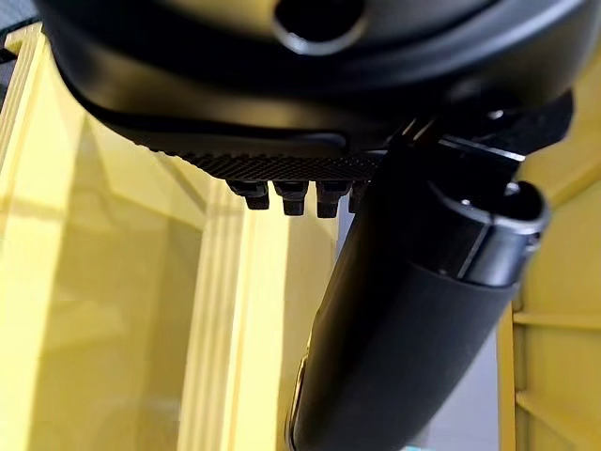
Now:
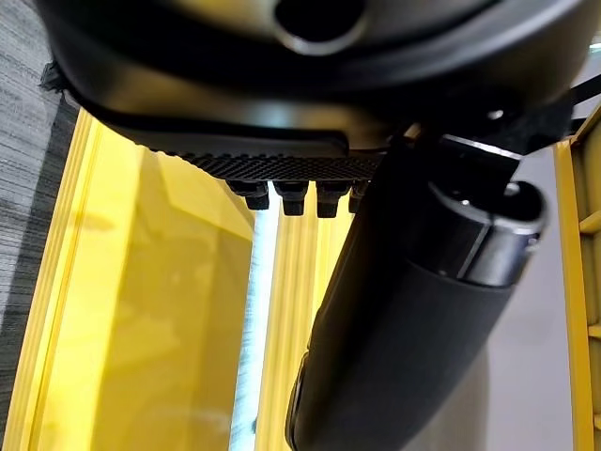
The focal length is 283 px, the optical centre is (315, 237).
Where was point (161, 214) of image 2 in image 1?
[102, 199]
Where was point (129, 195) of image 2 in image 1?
[65, 178]
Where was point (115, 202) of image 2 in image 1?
[48, 185]
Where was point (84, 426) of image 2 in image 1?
[19, 414]
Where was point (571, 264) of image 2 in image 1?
hidden
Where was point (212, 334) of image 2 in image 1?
[163, 322]
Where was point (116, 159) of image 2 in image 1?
[51, 139]
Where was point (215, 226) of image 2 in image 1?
[164, 215]
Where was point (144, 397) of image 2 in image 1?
[85, 387]
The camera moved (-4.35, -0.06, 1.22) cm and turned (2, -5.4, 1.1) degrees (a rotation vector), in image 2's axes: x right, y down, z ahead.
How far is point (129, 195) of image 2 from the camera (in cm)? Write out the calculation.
In image 1: (65, 178)
Lens distortion: small
With the camera's turn undone = (65, 178) rotated by (-2, 5.4, -1.1) degrees = (109, 196)
Disparity in x = 109 - 129 = -20 px
Pixels from centre = 109 - 315 = -206 px
Depth = (focal length * move right - pixels from centre * move ahead) / disparity = (283 * (-4.35) - (-206) * 1.22) / (-20) = (-1231.05 - (-251.32)) / (-20) = -979.73 / (-20) = 49.0 cm
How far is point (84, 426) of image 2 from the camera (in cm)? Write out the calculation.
In image 1: (19, 414)
Lens distortion: too large to triangulate
Estimated depth ≈ 42.3 cm
